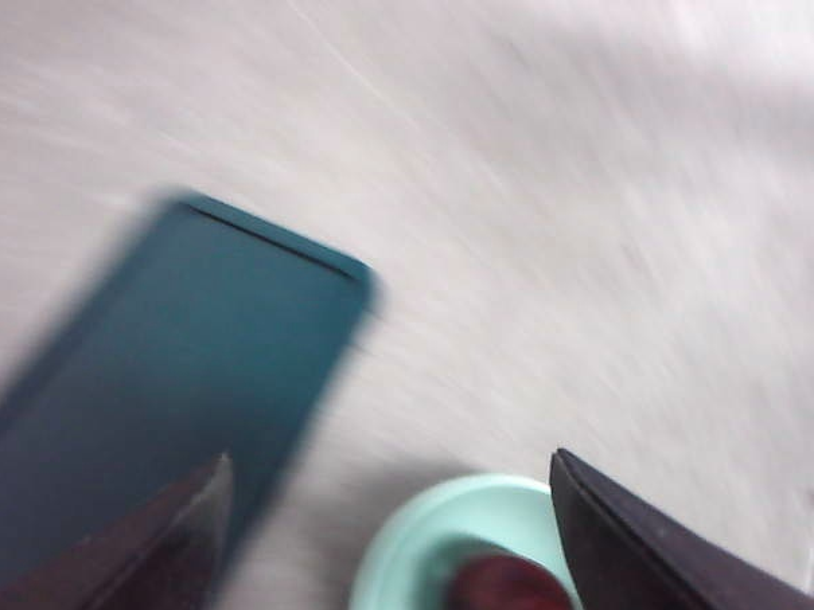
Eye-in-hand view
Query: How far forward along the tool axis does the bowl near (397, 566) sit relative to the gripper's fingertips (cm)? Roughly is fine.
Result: 11 cm
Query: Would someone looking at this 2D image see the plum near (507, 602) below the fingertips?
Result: yes
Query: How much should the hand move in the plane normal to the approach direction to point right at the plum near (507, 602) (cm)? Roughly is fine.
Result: right: 4 cm; down: 12 cm
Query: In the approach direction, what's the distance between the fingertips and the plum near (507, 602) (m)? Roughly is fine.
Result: 0.09 m
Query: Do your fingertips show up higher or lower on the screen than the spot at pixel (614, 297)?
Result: lower
